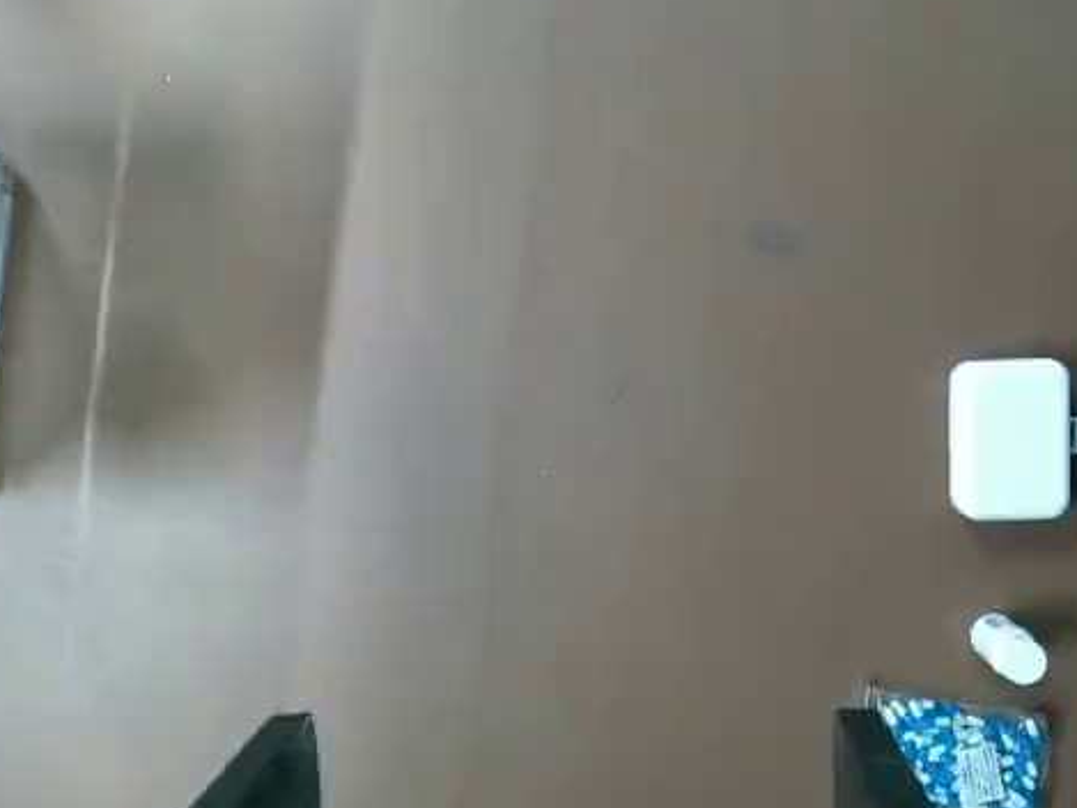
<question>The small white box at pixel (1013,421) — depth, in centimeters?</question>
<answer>59.4 centimeters.</answer>
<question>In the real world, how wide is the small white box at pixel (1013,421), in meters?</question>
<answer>0.079 meters.</answer>
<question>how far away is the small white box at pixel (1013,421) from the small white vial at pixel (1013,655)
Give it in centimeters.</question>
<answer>15.7 centimeters.</answer>
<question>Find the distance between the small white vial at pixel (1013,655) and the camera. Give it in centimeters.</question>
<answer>59.2 centimeters.</answer>
